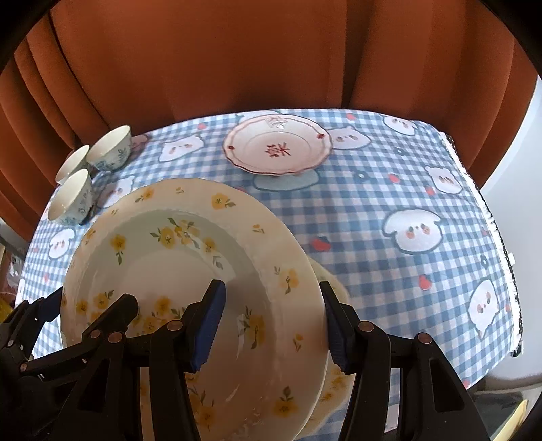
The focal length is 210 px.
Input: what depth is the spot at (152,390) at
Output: 42 millimeters
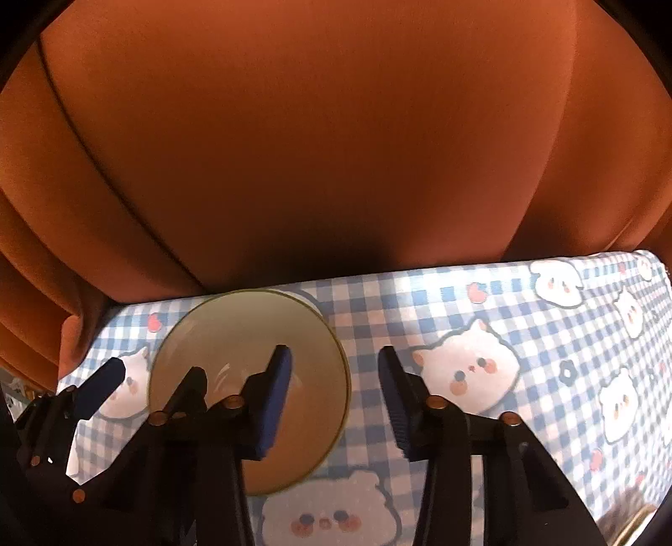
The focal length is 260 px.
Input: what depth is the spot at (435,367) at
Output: 193 millimeters
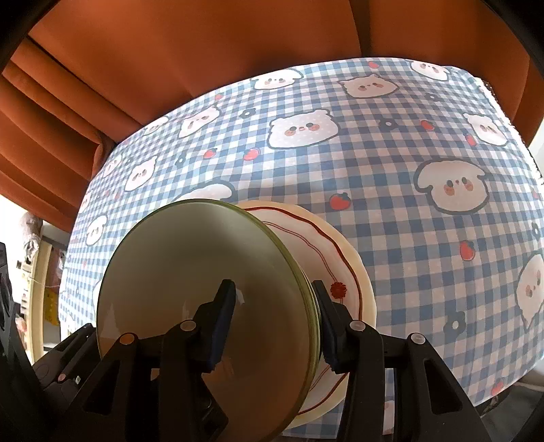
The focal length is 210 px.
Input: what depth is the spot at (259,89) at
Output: 350 millimeters
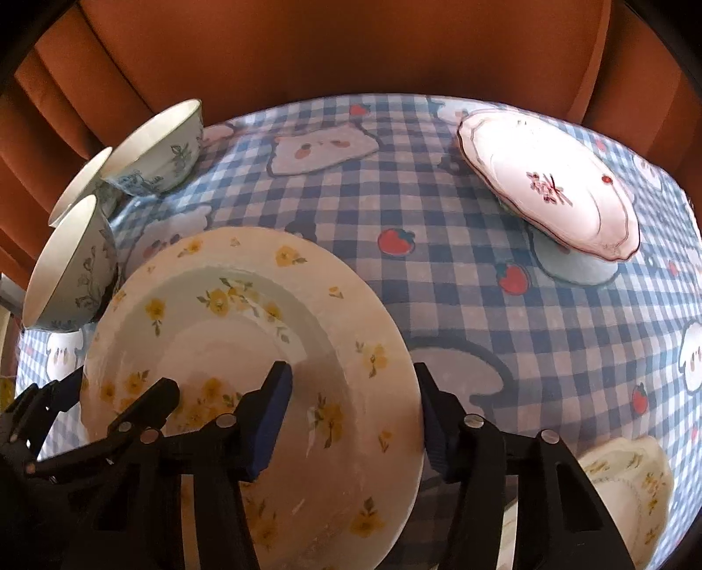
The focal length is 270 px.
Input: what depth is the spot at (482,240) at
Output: 159 millimeters
